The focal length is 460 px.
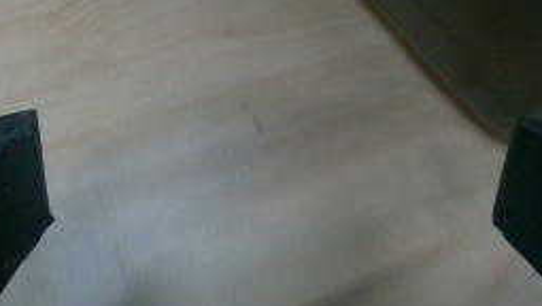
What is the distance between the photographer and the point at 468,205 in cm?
13.3

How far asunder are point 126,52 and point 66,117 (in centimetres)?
3.1

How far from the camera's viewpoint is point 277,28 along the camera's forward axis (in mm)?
160

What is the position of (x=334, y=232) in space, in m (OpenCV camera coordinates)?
(0.017, 0.021, 0.127)

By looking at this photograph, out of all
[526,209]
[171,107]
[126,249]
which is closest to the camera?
[526,209]

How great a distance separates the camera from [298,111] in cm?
14.5

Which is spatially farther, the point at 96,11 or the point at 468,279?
the point at 96,11

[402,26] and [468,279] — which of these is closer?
[468,279]

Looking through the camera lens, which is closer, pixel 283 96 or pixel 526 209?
pixel 526 209

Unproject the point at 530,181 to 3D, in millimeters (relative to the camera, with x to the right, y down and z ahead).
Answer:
(43, 5, 83)

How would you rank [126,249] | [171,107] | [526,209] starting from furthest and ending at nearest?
[171,107] > [126,249] > [526,209]

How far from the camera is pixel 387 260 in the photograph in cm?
12.4

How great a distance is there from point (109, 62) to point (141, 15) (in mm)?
23

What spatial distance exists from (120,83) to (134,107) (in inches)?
0.44

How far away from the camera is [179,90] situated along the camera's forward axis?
14.7 cm

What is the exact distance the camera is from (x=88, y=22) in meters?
0.159

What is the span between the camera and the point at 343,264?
12.4 centimetres

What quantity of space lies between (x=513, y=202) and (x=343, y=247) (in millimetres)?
48

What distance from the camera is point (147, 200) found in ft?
0.424

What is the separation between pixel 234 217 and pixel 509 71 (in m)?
0.101

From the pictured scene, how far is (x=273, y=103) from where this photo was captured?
5.73 inches

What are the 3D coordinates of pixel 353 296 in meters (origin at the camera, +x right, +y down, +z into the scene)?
(0.020, 0.035, 0.120)

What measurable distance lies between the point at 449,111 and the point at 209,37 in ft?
0.268
